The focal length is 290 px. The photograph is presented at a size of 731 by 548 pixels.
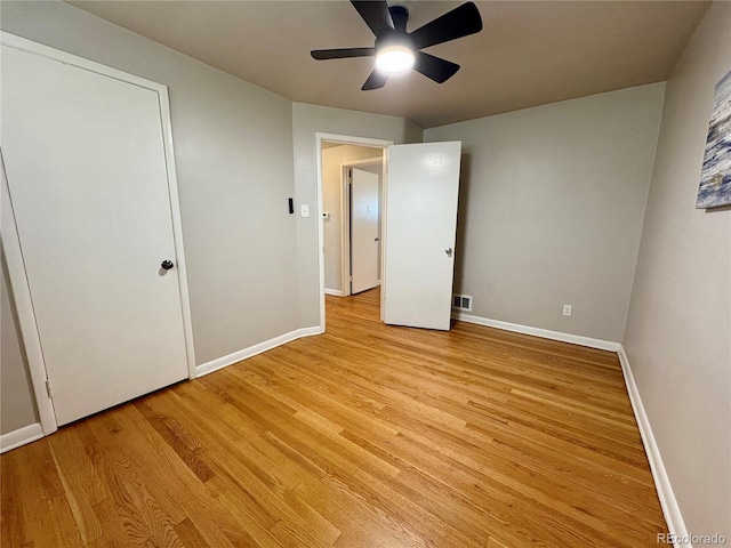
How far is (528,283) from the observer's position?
9.77ft

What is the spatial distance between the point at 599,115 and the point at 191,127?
3260 mm

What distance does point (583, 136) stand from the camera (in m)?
2.56

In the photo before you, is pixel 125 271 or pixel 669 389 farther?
pixel 125 271

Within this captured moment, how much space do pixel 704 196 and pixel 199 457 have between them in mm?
2631

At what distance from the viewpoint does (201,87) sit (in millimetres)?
2027

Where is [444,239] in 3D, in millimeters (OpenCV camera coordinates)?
(816, -358, 2967)

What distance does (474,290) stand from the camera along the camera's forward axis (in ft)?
10.9

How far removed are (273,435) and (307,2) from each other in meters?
2.27

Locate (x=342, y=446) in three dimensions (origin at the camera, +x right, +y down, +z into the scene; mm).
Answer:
(-125, 924, 1540)

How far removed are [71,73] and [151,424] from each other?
196 centimetres

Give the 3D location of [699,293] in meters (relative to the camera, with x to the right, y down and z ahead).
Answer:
(1.38, 0.08, 1.19)

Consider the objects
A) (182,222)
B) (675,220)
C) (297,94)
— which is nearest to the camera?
(675,220)

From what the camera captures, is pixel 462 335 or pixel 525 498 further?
pixel 462 335

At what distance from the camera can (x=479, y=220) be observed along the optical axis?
126 inches

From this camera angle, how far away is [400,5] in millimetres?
1426

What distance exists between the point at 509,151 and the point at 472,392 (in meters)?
2.38

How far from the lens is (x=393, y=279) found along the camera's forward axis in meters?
3.21

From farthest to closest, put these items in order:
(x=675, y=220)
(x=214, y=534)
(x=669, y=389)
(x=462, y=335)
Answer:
(x=462, y=335)
(x=675, y=220)
(x=669, y=389)
(x=214, y=534)

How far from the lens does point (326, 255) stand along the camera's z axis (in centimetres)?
461

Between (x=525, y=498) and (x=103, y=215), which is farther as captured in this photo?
(x=103, y=215)

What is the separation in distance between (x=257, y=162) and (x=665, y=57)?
2931 mm

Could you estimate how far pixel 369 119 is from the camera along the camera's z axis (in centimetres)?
292
